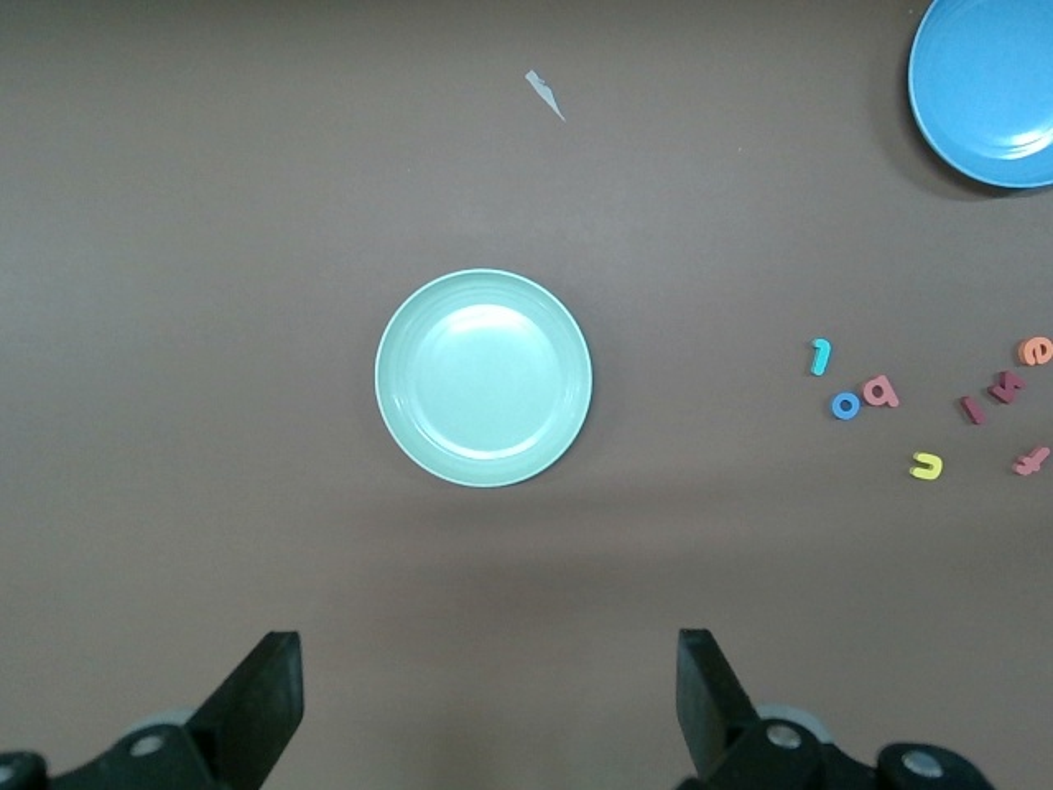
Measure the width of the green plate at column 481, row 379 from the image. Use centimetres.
19.8
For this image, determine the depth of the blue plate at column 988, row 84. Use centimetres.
55.0
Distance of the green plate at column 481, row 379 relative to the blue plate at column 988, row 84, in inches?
20.2
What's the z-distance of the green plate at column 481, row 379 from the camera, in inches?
23.5
